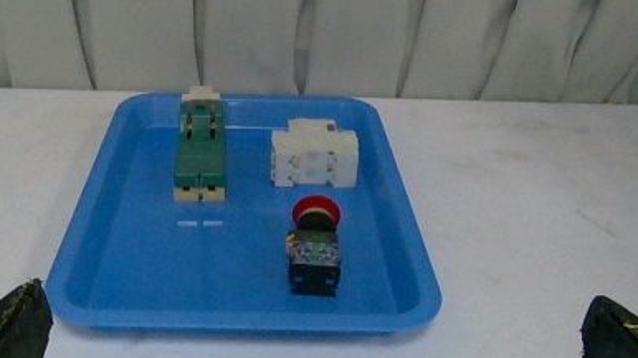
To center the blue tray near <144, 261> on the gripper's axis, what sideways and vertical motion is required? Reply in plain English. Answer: The in-plane displacement from the gripper axis to the blue tray near <144, 261> amounts to 86 mm to the left and 257 mm down.
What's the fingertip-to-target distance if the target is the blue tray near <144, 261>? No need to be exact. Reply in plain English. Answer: From the fingertips, the distance to the blue tray near <144, 261> comes to 419 mm.
